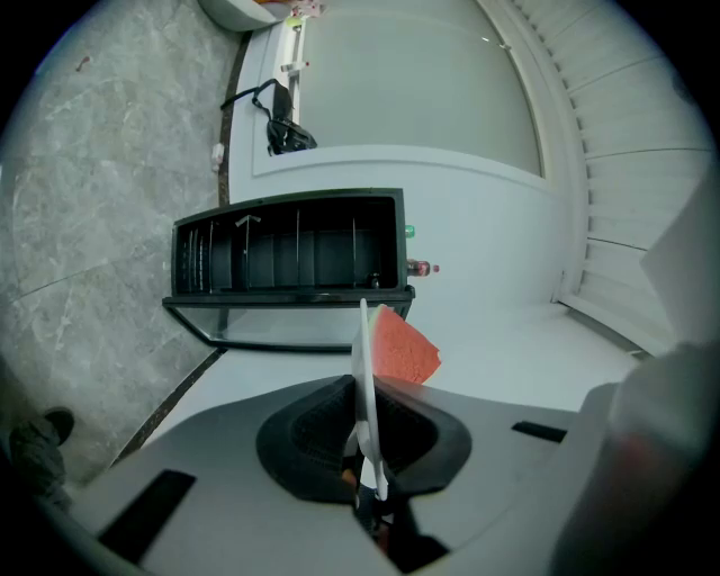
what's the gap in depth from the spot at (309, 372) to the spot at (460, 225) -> approx. 18.2 centimetres
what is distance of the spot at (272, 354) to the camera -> approx. 82.5 centimetres
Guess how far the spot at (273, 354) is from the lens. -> approx. 82.4 centimetres
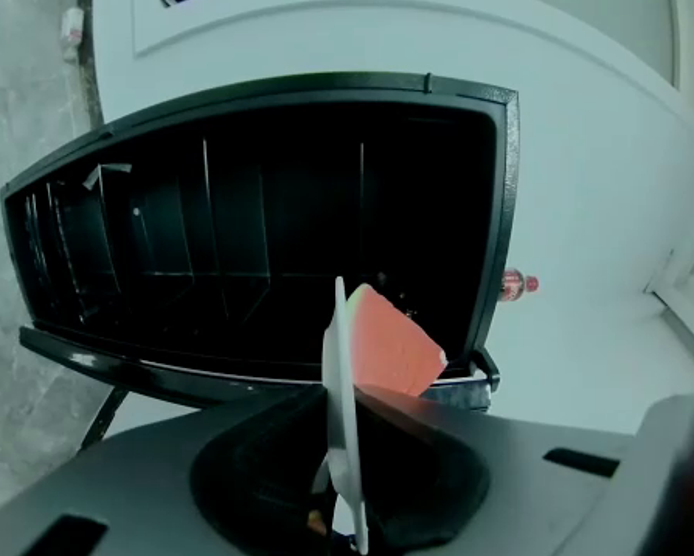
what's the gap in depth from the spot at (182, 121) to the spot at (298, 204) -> approx. 31.3 centimetres
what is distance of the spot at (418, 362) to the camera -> approx. 14.7 centimetres
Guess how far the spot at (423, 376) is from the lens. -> approx. 14.5 centimetres
